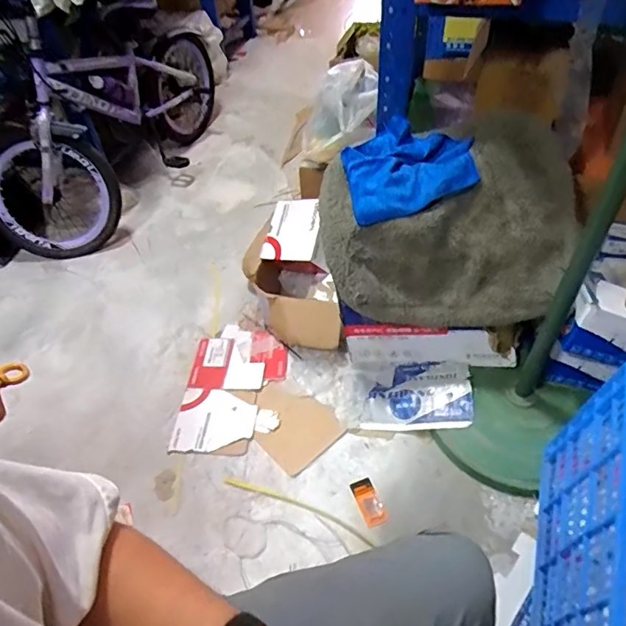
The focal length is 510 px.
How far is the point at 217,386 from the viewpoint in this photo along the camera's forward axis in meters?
1.328

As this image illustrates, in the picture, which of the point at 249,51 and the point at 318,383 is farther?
the point at 249,51

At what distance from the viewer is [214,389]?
4.259 feet

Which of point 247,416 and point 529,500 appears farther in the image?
point 247,416

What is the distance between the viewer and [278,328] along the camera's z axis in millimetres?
1397

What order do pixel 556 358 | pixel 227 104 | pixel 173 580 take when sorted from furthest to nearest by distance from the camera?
pixel 227 104 > pixel 556 358 > pixel 173 580

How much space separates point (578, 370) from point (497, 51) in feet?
2.453

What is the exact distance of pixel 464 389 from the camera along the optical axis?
1.241 metres

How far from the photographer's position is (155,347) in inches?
56.28

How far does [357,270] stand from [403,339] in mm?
270

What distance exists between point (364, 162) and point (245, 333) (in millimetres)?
590

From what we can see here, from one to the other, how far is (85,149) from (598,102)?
1309 millimetres

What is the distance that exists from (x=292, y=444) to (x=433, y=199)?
0.650m

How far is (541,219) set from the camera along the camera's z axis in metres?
1.052

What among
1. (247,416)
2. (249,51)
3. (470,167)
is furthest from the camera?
(249,51)

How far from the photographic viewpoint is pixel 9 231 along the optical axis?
58.69 inches

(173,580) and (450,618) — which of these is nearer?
(173,580)

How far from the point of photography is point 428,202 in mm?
1067

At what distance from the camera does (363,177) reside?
109.0cm

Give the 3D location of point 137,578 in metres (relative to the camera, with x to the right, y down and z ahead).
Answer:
(-0.125, 0.189, 0.366)

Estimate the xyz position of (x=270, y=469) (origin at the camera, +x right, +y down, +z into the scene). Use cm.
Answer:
(-9.8, 36.1, 118.3)

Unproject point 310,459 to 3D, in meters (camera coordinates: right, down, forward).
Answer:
(-0.006, 0.347, 1.219)

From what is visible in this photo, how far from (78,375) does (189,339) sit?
32.4 cm
